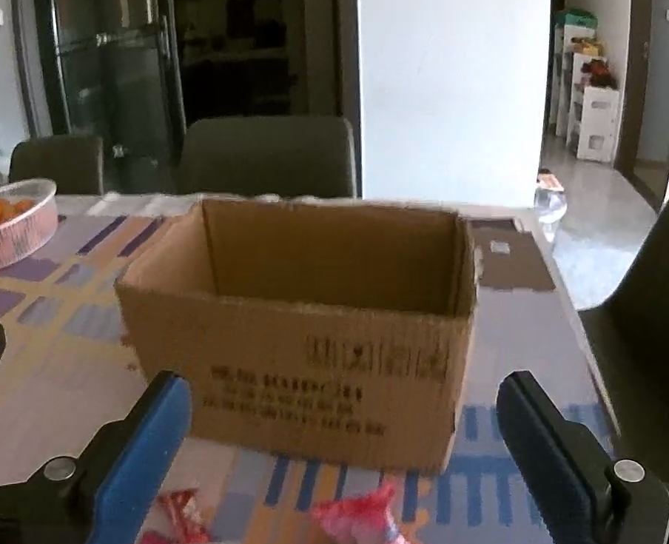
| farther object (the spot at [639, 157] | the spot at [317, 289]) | the spot at [639, 157] |
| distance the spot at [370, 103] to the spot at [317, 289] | 1137 mm |
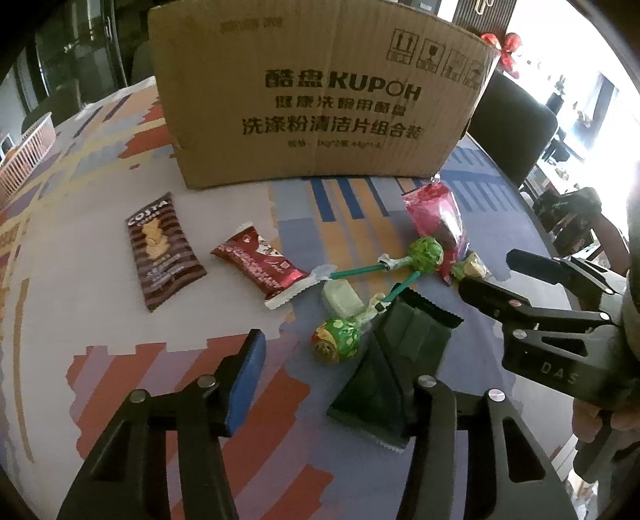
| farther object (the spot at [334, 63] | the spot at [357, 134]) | the spot at [357, 134] |
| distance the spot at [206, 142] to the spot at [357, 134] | 107 mm |
